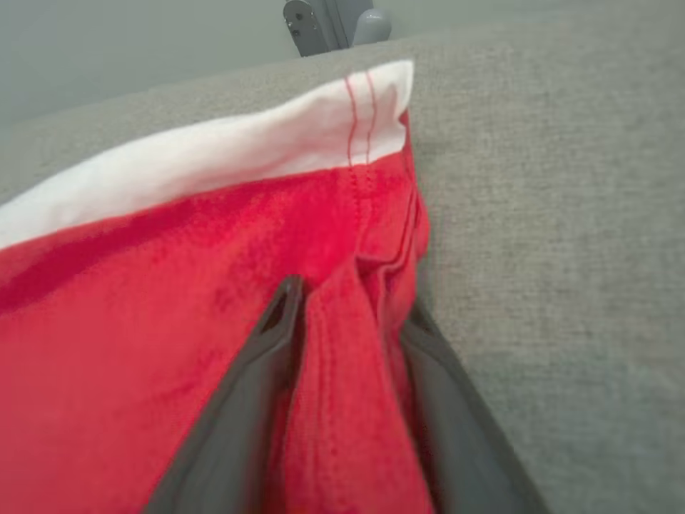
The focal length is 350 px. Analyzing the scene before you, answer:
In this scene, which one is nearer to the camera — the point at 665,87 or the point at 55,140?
the point at 665,87

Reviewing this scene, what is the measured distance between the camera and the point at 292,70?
0.604ft

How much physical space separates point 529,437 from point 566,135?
96mm

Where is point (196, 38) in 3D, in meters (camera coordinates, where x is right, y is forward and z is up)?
(-0.196, 0.459, 0.294)

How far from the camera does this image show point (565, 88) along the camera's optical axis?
5.02 inches

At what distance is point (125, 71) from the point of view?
0.513 meters

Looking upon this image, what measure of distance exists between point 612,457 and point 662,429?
1.3cm

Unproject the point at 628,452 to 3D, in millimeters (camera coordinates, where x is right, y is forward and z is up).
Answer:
(66, 81, -45)

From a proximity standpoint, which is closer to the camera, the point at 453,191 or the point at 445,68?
the point at 453,191

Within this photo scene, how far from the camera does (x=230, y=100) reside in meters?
0.184

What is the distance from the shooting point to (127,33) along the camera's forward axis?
462 millimetres

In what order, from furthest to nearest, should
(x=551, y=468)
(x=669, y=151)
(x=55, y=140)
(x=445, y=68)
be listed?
(x=55, y=140) > (x=445, y=68) > (x=669, y=151) > (x=551, y=468)

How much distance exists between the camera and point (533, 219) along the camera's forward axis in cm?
10.9

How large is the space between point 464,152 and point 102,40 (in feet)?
1.921

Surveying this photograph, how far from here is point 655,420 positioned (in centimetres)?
8.1

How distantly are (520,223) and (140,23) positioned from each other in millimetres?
552

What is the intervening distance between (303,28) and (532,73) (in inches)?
15.04

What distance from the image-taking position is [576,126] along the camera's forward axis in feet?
0.393

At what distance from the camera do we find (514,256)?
0.106 metres

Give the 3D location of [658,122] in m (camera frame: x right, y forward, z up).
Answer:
(0.101, 0.111, 0.043)

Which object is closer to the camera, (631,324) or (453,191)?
(631,324)

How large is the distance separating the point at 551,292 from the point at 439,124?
2.90 inches

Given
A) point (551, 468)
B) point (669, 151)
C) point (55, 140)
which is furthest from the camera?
point (55, 140)
